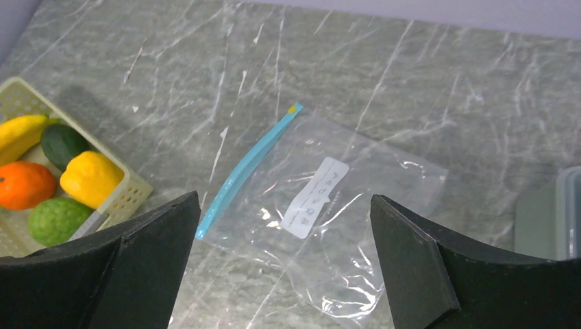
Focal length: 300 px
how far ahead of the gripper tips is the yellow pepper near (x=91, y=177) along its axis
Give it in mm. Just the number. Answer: 173
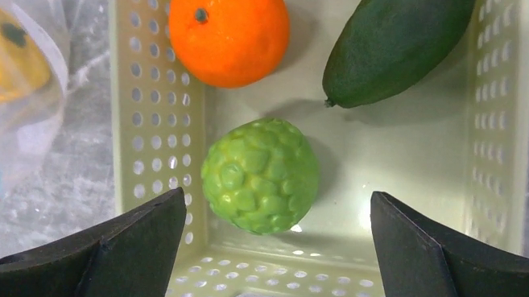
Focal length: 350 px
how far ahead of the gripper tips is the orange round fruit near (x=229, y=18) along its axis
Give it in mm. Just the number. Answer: 96
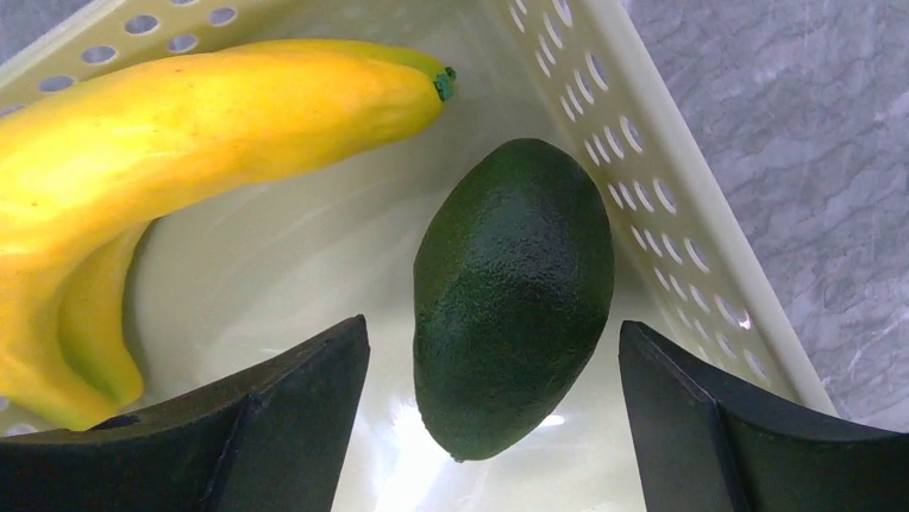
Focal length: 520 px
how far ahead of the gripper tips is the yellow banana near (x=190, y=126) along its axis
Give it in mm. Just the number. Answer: 14
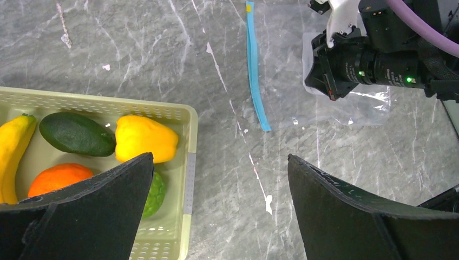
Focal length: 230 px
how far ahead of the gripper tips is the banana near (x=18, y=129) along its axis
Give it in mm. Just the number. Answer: 111
